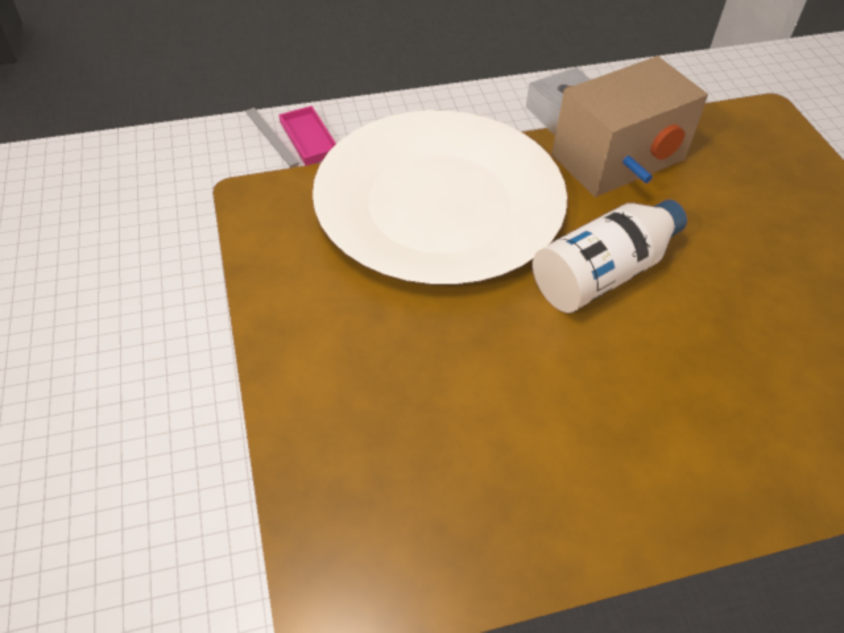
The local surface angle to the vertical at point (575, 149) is 0°.
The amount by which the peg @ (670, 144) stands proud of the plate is 7 mm.
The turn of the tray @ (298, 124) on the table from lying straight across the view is 64°.
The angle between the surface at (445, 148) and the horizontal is 19°.
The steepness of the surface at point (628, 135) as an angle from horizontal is 90°.
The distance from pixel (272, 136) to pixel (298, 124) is 32 mm.
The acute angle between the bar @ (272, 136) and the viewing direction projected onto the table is 34°.
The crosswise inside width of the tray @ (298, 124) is 31 mm.
